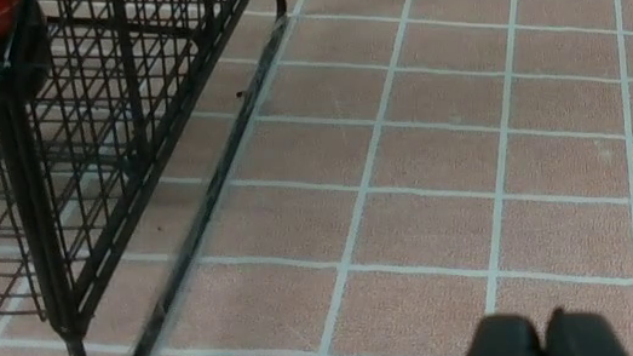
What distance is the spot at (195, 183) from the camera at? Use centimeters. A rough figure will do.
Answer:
43 cm
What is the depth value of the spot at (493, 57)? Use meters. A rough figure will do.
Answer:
0.48 m
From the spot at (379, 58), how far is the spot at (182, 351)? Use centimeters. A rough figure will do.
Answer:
18 cm
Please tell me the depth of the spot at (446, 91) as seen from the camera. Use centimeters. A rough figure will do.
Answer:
46 cm
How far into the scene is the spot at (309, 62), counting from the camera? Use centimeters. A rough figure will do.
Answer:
49 cm
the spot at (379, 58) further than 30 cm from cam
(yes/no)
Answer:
yes
